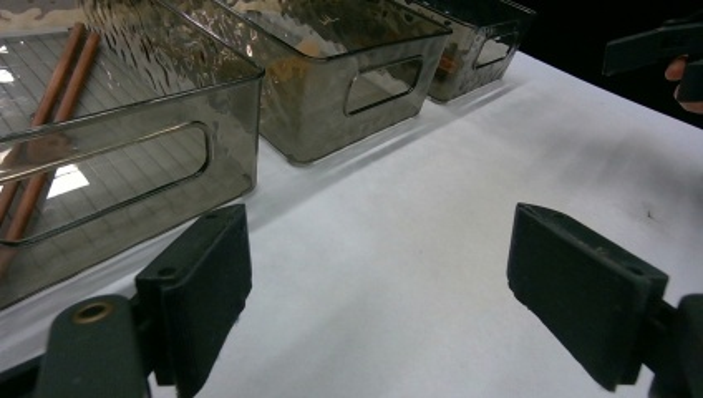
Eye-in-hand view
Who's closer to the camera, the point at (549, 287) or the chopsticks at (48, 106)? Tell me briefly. Pretty sure it's the point at (549, 287).
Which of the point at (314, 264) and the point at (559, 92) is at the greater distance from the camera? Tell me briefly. The point at (559, 92) lies farther out.
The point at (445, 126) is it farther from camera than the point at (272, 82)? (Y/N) Y
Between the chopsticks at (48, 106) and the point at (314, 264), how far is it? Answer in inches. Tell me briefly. 7.8 in or so.
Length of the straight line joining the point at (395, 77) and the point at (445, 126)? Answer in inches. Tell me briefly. Estimated: 2.7 in.
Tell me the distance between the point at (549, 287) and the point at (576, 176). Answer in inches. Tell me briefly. They're about 11.0 in apart.
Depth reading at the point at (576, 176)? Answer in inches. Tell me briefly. The point at (576, 176) sits about 12.3 in away.
